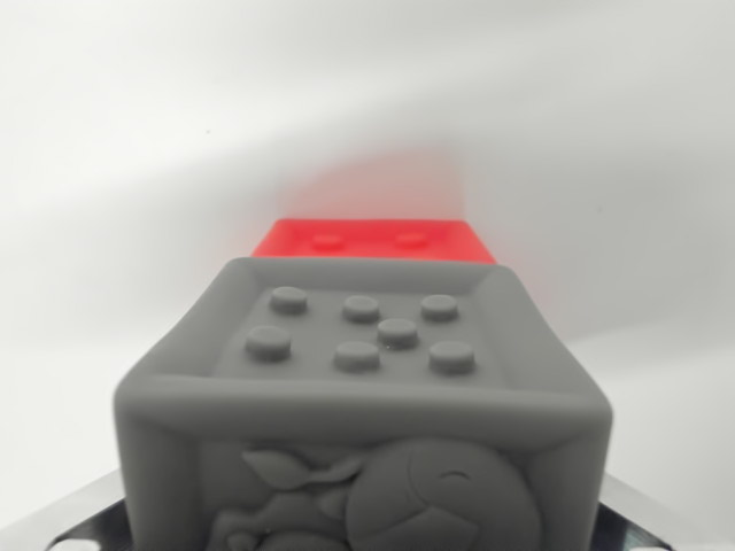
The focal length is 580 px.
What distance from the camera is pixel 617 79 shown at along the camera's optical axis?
150 millimetres

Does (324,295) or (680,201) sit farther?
(680,201)

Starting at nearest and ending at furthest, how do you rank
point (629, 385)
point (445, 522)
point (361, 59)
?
point (445, 522)
point (361, 59)
point (629, 385)

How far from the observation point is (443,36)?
148 millimetres

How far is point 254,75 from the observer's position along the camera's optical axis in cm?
15.1

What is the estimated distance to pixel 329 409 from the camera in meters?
0.068

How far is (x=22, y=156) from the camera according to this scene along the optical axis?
0.158m

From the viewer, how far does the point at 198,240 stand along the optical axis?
165 mm

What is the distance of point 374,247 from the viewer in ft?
0.485

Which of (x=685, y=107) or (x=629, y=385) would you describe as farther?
(x=629, y=385)

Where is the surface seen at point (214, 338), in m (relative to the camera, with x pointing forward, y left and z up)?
(0.080, 0.022, -0.008)

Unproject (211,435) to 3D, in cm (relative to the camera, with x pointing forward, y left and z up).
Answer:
(6.9, 1.9, -1.9)

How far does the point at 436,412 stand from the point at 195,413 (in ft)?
0.092

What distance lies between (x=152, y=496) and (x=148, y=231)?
0.351 ft

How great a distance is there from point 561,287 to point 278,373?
11.5cm

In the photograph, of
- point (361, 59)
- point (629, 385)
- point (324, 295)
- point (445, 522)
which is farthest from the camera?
point (629, 385)

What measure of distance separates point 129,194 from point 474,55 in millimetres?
100

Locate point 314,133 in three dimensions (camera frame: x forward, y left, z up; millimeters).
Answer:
(156, 17, 38)

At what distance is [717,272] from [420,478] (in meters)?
0.135

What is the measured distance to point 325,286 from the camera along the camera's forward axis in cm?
9.9

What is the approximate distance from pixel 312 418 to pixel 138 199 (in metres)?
0.117

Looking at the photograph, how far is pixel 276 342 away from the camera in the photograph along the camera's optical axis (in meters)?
0.076

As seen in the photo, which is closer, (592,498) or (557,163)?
(592,498)
